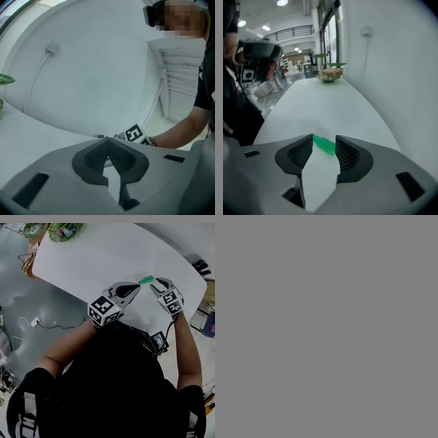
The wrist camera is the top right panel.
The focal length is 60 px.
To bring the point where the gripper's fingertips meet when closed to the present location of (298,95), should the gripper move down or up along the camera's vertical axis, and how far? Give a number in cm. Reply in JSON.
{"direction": "up", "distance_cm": 14.3}

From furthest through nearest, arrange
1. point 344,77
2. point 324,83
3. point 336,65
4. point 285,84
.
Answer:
point 285,84 → point 344,77 → point 324,83 → point 336,65

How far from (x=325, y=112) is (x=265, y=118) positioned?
6.335 feet

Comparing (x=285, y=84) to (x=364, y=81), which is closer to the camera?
(x=364, y=81)

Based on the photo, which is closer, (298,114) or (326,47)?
(298,114)

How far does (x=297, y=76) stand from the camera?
11.985ft

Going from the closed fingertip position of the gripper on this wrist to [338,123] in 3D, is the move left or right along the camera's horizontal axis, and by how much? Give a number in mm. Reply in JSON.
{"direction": "right", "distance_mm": 52}

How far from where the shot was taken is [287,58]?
3.332 metres

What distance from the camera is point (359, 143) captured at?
74mm

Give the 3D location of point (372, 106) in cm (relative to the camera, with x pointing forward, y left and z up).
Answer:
(47.9, -34.9, 1.0)

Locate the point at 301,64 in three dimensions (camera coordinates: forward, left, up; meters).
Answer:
(3.880, 2.149, 3.308)

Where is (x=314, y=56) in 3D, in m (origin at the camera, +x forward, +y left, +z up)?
(0.461, 0.140, 0.468)

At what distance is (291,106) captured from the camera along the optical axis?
33.5 cm

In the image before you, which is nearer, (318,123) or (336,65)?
(318,123)

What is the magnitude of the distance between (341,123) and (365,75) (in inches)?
18.77

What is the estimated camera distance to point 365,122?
0.892 feet

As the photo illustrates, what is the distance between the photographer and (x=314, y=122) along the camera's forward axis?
265 mm

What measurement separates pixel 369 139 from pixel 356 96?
29.6 centimetres

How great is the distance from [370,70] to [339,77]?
0.296 meters

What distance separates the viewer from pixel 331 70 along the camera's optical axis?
0.867 m

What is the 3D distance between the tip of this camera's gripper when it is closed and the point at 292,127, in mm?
197

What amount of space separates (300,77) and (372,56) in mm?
3981

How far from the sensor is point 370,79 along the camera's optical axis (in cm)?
44.9

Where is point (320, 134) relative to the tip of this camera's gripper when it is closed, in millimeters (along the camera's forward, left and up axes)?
(120, 19, -54)

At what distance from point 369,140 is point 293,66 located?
18.824ft

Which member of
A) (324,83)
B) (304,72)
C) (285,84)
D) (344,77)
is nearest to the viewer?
(324,83)

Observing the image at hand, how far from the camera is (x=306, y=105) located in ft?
1.148
